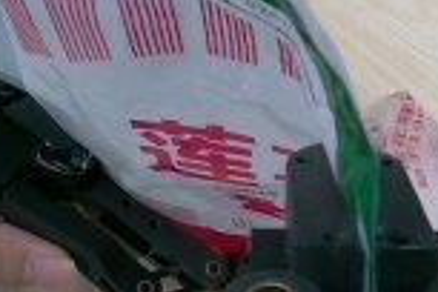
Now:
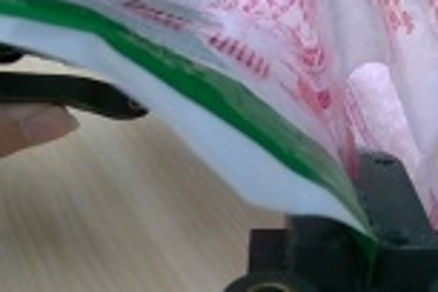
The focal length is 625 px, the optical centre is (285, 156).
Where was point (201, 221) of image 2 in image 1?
hidden
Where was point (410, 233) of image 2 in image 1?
on the gripper
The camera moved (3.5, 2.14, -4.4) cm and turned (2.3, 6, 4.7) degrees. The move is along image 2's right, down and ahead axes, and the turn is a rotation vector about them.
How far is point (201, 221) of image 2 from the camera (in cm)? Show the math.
Match in image 1: hidden, so can't triangulate
Depth by eye: about 27.8 cm
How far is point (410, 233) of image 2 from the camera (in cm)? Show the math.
Match in image 1: it moves with the camera, so can't triangulate
Depth by eye: about 8.2 cm
